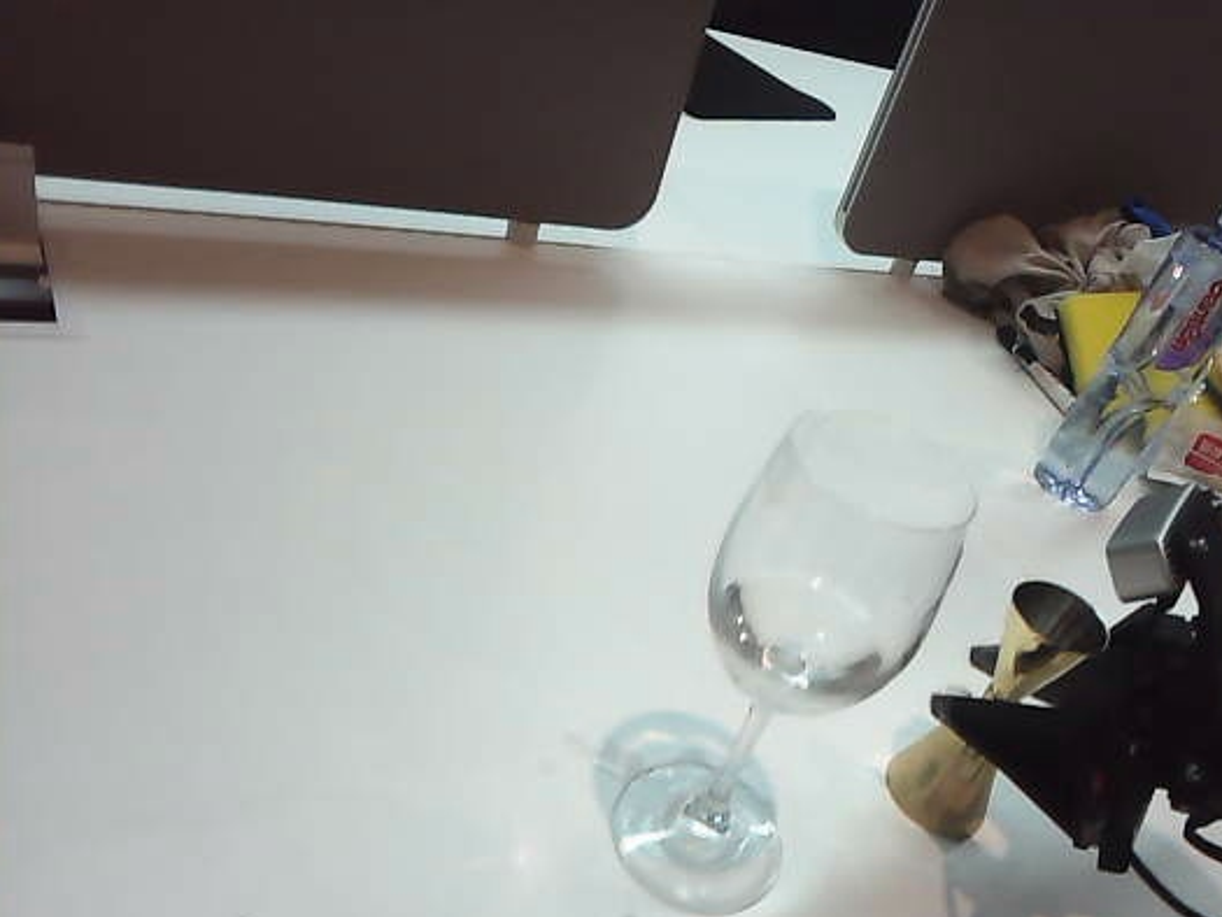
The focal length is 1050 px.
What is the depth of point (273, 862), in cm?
38.2
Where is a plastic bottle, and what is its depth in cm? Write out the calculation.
Location: (1206, 278)
Endpoints: (1125, 329), (1202, 377)
Apparent span = √((1202 - 1125)² + (377 - 329)²) = 91 px
Real span ≈ 6.3 cm
Depth = focal length · real span / apparent span = 1050 · 6.3 / 91 = 72.7 cm
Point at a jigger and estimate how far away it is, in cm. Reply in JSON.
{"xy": [939, 778], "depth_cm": 49.1}
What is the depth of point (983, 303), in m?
1.031
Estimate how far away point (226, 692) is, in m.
0.430
